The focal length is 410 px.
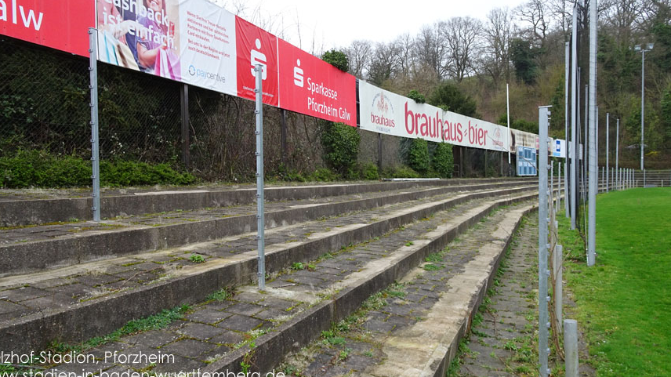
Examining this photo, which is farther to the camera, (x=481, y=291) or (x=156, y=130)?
(x=156, y=130)

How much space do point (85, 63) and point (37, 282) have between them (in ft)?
13.1

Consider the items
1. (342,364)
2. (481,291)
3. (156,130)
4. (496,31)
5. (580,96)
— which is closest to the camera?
(342,364)

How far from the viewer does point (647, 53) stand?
3807 cm

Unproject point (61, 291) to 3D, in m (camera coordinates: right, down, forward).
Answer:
(-1.52, 0.57, 2.24)

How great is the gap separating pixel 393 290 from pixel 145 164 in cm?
403

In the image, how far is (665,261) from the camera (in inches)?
233

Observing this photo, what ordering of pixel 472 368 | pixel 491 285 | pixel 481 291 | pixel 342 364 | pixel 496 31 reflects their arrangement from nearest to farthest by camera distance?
pixel 342 364
pixel 472 368
pixel 481 291
pixel 491 285
pixel 496 31

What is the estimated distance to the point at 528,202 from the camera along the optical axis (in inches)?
662

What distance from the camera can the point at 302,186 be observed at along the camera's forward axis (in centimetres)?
810

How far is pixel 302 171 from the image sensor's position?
33.0 ft

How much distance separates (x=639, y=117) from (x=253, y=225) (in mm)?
44401

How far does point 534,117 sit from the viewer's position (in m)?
42.6

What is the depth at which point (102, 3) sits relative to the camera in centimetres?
496

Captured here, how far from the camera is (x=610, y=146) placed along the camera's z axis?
38.6m

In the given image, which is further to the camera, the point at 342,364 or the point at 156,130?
the point at 156,130

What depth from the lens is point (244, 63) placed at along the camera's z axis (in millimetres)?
7522

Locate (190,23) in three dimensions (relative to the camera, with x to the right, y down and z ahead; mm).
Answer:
(-2251, -2546, 6295)

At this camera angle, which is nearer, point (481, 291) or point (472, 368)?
point (472, 368)

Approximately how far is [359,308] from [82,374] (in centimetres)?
204

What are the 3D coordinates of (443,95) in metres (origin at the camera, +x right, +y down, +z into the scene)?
(7.40, -6.41, 28.24)

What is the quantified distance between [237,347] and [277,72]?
23.4ft

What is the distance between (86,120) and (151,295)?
396 centimetres
